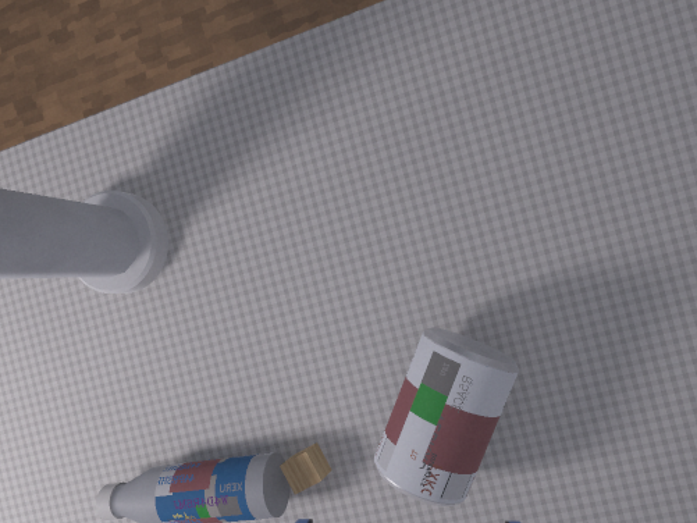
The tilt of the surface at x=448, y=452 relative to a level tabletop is 20 degrees.
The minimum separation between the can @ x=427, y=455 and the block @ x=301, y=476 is 5.4 centimetres.
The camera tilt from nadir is 17 degrees.
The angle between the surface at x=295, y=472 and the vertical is 90 degrees.
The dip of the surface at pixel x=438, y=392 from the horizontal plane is 13 degrees.
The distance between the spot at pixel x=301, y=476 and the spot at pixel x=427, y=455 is 12.6 centimetres.
